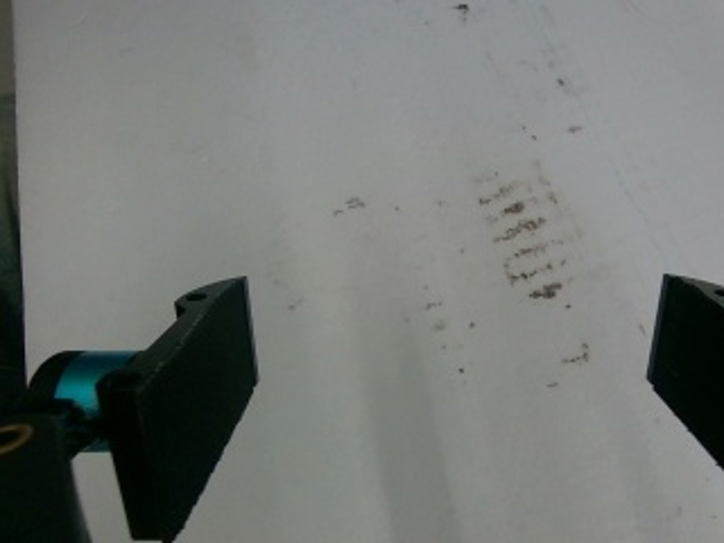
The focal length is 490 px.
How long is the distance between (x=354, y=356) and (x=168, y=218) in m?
0.118

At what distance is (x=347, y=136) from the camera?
0.870ft

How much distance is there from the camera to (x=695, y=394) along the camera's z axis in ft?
0.278

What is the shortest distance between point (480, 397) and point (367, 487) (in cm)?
6.2

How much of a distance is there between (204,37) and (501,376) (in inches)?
9.93

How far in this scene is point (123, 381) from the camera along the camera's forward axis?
0.069 meters

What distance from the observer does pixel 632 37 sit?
27.7 centimetres

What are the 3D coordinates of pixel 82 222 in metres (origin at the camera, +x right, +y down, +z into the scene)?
(-0.140, -0.025, 0.259)

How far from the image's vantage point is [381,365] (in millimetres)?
224

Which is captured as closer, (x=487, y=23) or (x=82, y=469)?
(x=82, y=469)

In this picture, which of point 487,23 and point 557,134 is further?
point 487,23

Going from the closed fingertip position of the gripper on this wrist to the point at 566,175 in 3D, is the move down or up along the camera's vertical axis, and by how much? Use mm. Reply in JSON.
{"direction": "up", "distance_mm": 57}

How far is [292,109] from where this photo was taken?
0.273 meters

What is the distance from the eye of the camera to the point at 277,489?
21.0cm

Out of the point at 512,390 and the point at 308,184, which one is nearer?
the point at 512,390

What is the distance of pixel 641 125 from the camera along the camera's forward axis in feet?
0.843

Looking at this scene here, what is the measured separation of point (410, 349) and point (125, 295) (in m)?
0.139

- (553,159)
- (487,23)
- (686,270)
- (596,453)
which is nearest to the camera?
(596,453)

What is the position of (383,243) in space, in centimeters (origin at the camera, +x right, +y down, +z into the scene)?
(1.1, -1.4, 24.4)

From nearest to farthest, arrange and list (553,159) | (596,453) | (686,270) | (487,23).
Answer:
(596,453) → (686,270) → (553,159) → (487,23)

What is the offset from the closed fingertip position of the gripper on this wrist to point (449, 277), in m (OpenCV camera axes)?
(0.025, -0.004, 0.124)

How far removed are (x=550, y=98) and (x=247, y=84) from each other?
170mm

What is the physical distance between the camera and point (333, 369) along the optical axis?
0.738 ft

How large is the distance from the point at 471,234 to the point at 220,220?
126mm

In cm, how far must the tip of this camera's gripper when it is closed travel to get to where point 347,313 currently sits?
12.5

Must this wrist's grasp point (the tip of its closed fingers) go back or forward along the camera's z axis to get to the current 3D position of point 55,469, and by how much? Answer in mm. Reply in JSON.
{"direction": "back", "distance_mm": 55}

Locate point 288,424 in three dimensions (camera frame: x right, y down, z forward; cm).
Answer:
(-3.2, 6.7, 21.8)
